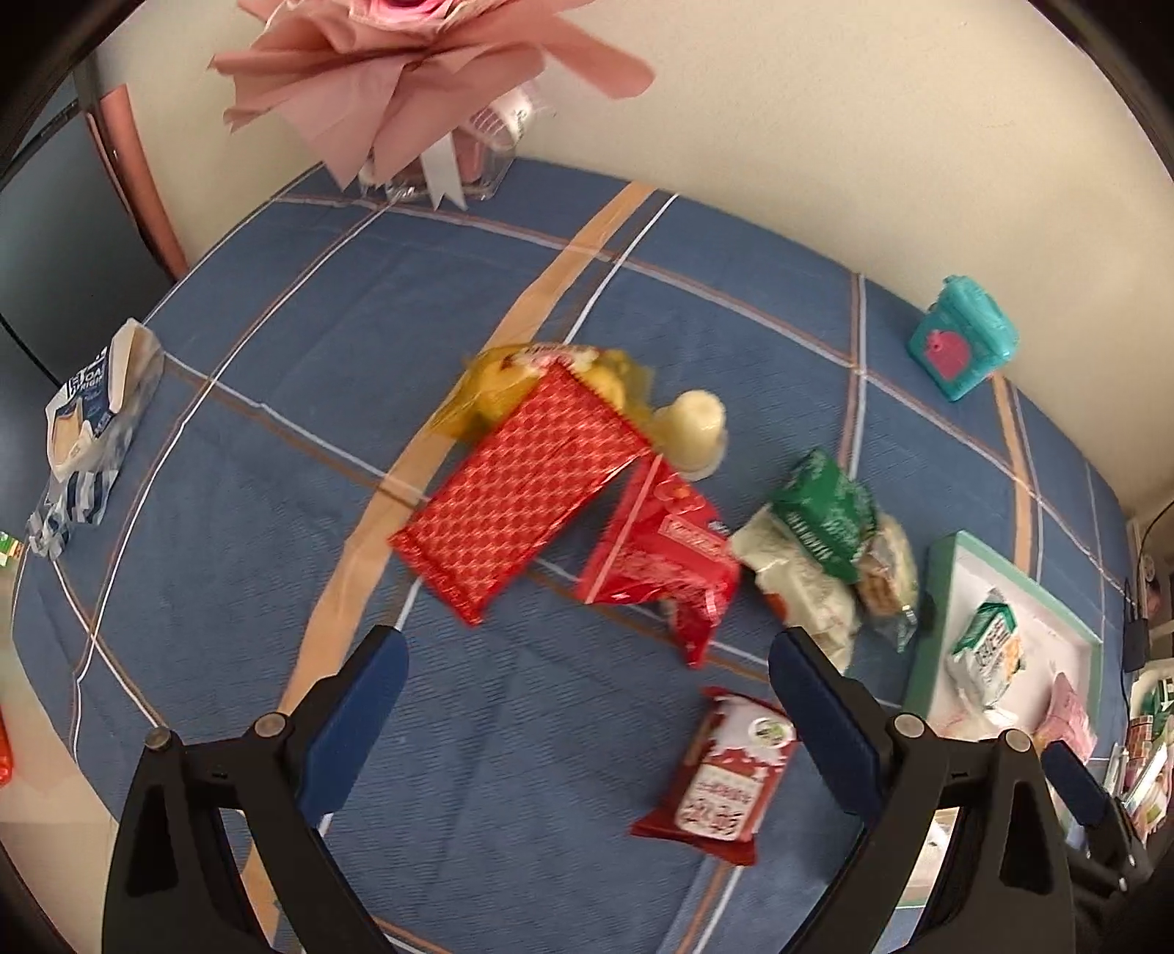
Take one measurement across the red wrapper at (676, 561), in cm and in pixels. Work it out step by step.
Real size ~ 6.0 cm
Opposite edges: (609, 521), (732, 595)
Apparent size = sqrt((732 - 609)**2 + (595 - 521)**2) = 144 px
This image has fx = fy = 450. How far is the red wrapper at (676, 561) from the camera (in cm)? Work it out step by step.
Depth = focal length * real size / apparent size = 450 * 6.0 / 144 = 18.8 cm
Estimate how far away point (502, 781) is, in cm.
17.3
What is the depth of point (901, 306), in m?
0.336
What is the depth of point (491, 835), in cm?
16.2
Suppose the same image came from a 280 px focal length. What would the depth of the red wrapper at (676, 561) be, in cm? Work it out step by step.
Depth = focal length * real size / apparent size = 280 * 6.0 / 144 = 11.7 cm
